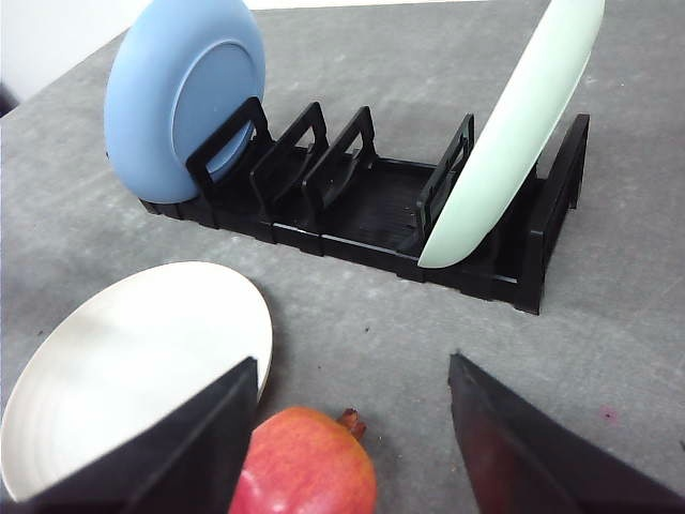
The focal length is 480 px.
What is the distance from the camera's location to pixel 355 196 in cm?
44.2

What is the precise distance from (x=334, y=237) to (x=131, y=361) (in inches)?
7.43

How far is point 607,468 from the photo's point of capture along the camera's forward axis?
0.244 ft

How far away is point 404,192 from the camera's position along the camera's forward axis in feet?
1.421

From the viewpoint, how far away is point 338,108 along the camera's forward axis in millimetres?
564

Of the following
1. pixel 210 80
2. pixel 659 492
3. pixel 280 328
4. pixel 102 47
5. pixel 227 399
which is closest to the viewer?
pixel 659 492

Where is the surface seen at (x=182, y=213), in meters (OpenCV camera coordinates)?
(-0.169, -0.042, 0.483)

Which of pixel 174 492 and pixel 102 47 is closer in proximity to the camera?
pixel 174 492

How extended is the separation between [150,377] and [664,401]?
343mm

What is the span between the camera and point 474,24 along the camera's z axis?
2.042 feet

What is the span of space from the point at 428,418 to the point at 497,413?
218 millimetres

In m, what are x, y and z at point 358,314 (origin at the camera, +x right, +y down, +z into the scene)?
(0.005, 0.044, 0.364)

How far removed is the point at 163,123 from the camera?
0.379 metres

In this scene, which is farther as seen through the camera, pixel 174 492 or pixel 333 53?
pixel 333 53

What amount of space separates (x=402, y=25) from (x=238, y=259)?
1.422 ft

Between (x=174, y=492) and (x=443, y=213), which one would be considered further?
(x=443, y=213)

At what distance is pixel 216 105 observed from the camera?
42.8 cm

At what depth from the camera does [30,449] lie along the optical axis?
34.3cm

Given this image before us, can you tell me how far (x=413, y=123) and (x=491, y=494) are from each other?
455 millimetres

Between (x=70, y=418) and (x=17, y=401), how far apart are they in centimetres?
3.9

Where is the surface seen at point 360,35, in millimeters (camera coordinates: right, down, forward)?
(12, -307, 680)

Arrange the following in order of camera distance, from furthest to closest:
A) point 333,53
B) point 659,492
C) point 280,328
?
point 333,53, point 280,328, point 659,492

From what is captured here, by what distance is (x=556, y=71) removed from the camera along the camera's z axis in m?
0.217
